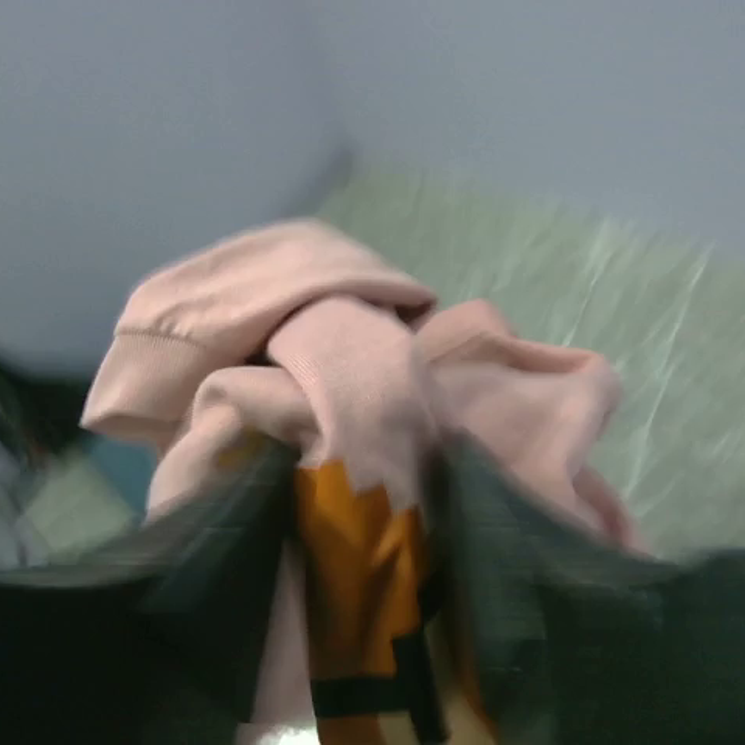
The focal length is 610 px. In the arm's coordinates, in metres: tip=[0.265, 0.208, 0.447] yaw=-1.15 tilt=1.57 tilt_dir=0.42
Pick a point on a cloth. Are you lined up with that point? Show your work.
Cloth: pixel (284, 334)
Going straight down, the gripper lands at: (371, 445)
Error right in the image ~ -0.007 m
Error up in the image ~ 0.008 m
Image right, in the arm's axes = (cos(yaw), sin(yaw)) = (cos(-1.15), sin(-1.15)) = (0.408, -0.913)
Image up, in the arm's axes = (-sin(yaw), cos(yaw)) = (0.913, 0.408)
Move = error right * image right + error up * image up = -0.007 * (0.408, -0.913) + 0.008 * (0.913, 0.408) = (0.004, 0.010) m
New position = tip + move = (0.265, 0.208) + (0.004, 0.010) = (0.269, 0.218) m
Distance to move = sqrt(0.004**2 + 0.010**2) = 0.011 m
Lined up (within 0.02 m)? 0.011 < 0.02, so yes
